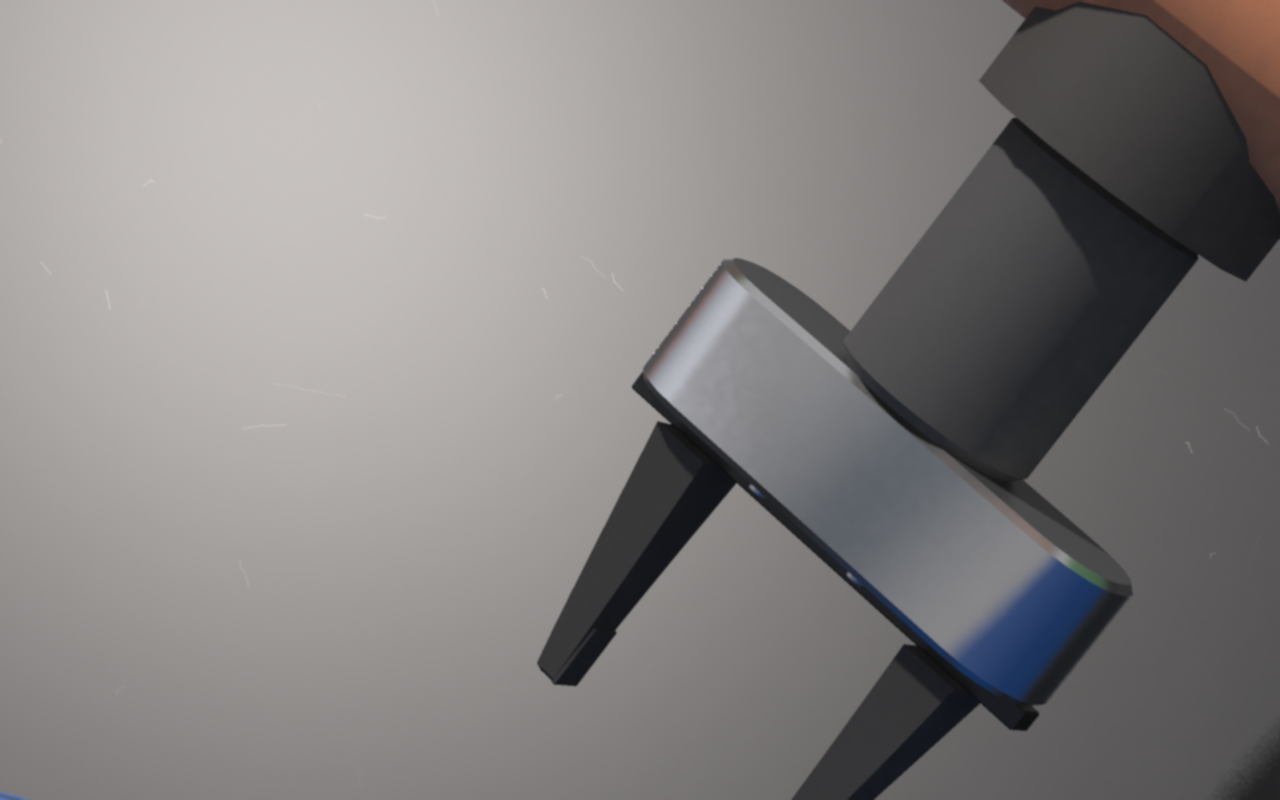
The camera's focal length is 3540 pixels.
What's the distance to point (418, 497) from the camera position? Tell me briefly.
Maybe 108.5 centimetres.
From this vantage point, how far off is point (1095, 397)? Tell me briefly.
Roughly 109.9 centimetres from the viewpoint.
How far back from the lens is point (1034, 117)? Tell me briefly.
Depth: 82.0 centimetres.
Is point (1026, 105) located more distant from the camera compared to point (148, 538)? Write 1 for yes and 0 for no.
0
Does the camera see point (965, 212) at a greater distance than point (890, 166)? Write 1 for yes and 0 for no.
0
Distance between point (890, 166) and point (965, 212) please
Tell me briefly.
Around 29.2 centimetres, point to point.
